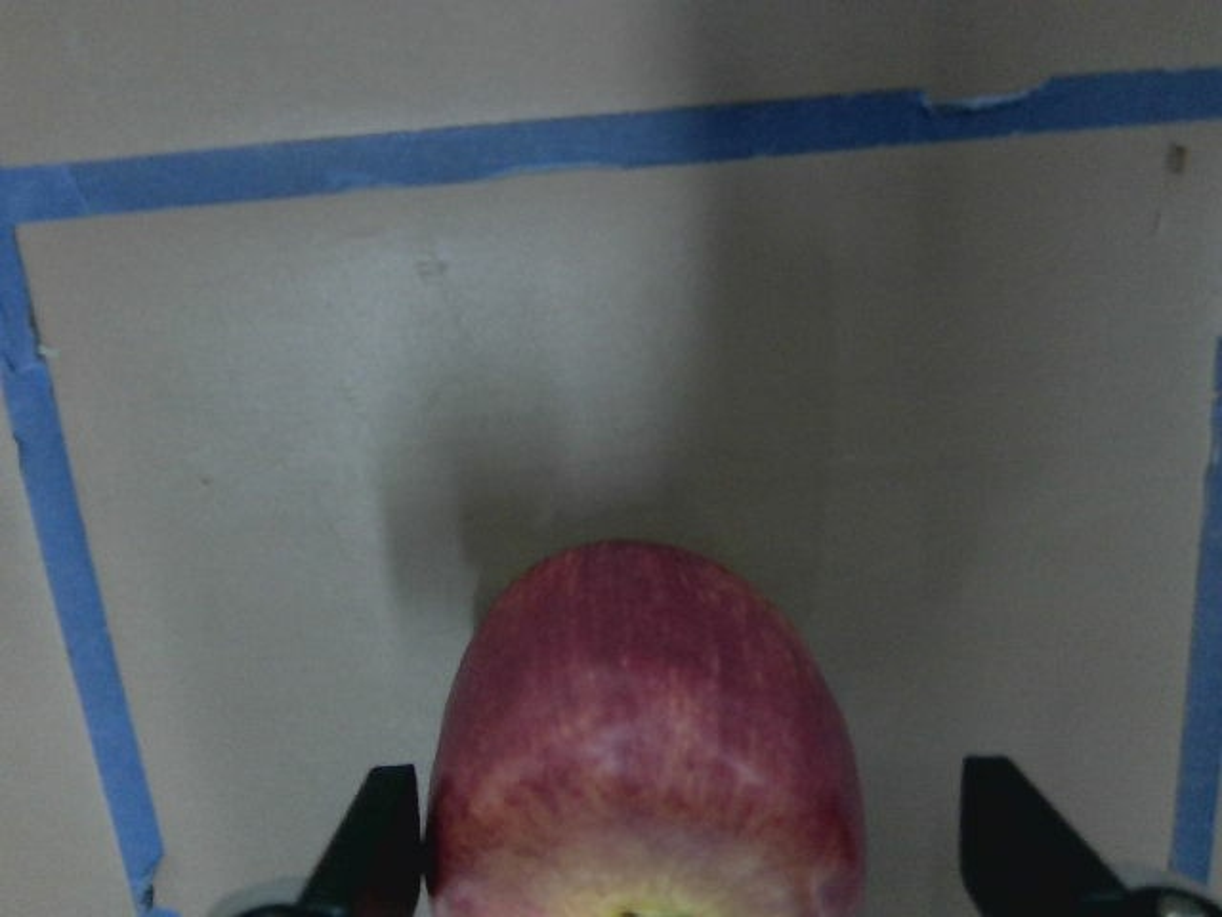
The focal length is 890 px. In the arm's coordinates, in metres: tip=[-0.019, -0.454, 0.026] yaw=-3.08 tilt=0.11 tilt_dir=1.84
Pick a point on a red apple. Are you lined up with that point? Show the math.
Red apple: at (642, 736)
Spot straight below the gripper: (684, 779)
Offset right in the image ≈ -0.009 m
Offset up in the image ≈ 0.023 m
Image right, in the arm's axes = (cos(yaw), sin(yaw)) = (cos(-3.08), sin(-3.08)) = (-0.998, -0.062)
Image up, in the arm's axes = (-sin(yaw), cos(yaw)) = (0.062, -0.998)
Move = offset right × image right + offset up × image up = -0.009 × (-0.998, -0.062) + 0.023 × (0.062, -0.998) = (0.010, -0.022) m
Goal = tip + move = (-0.019, -0.454) + (0.010, -0.022) = (-0.009, -0.476) m
Distance to move = √(0.010² + (-0.022)²) = 0.024 m
Lined up (within 0.02 m)? 0.024 ≥ 0.02, so no
